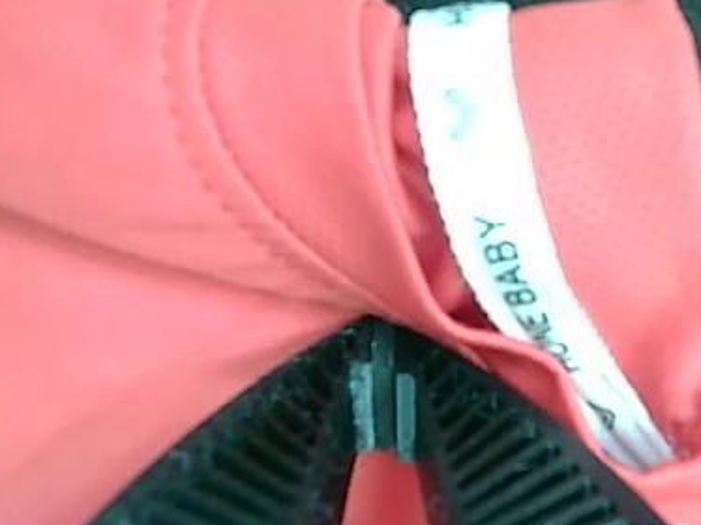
Tell me the distance from the viewpoint to point (636,205). Use inches. Just the number. 4
camera to point (128,362) distance pls
Use inches. Just the number. 5
I want the one farther from the camera, point (289,180) or point (617,495). point (289,180)
Estimate how far from the lens point (456,480) is. Use inches. Just the number. 4
